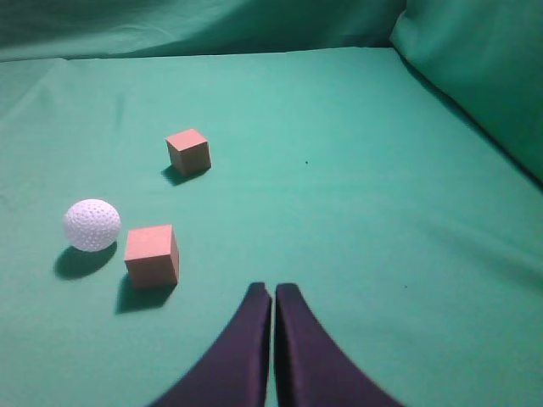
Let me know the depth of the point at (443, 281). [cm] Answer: Estimated at 29.7 cm.
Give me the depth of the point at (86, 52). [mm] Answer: About 711 mm from the camera.
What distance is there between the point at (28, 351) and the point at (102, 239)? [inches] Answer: I get 3.3 in.
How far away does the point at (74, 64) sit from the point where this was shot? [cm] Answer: Maybe 67.1 cm.
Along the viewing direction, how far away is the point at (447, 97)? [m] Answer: Its depth is about 0.538 m.
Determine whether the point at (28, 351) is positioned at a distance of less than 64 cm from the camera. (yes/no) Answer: Yes
